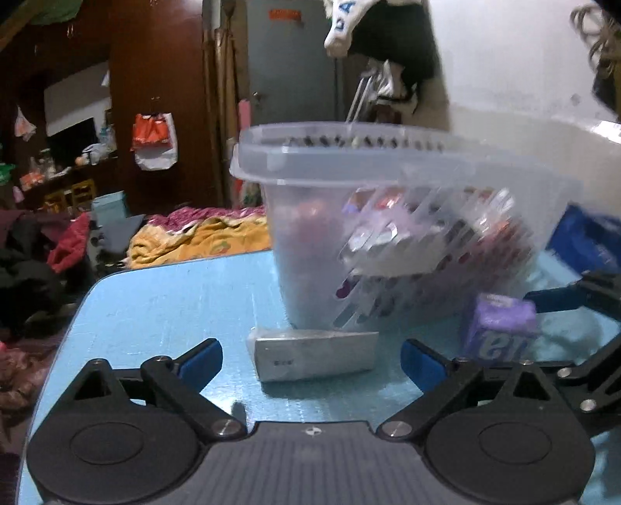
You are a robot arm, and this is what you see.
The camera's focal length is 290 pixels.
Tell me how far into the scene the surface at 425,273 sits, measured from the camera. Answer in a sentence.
Seen from the camera, the surface at 425,273 lies at a depth of 181 mm.
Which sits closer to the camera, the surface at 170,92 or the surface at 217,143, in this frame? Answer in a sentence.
From the camera's viewpoint, the closer of the surface at 170,92 and the surface at 217,143 is the surface at 170,92.
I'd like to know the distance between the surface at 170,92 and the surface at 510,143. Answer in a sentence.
The distance from the surface at 170,92 to the surface at 510,143 is 2146 mm.
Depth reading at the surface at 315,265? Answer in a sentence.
In camera coordinates, the surface at 315,265 has a depth of 161 mm.
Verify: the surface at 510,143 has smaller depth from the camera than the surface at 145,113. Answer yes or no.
Yes
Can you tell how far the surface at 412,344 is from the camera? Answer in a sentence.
From where the picture was taken, the surface at 412,344 is about 126 mm away.
